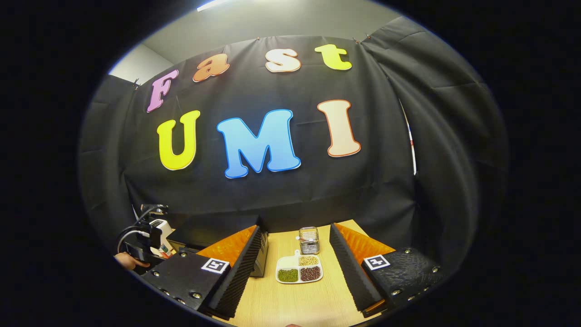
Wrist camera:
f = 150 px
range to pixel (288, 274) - 35 centimeters.
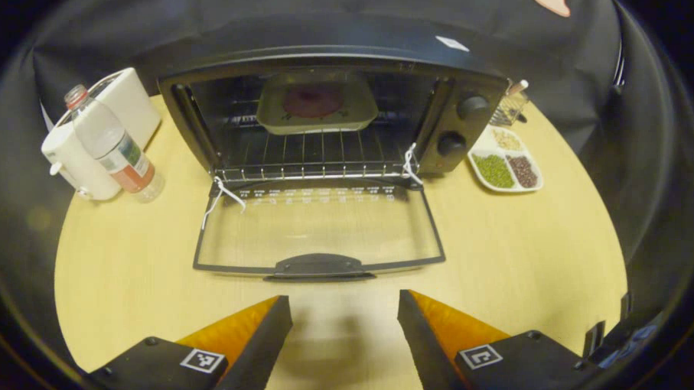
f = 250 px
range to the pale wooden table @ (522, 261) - 28 centimeters.
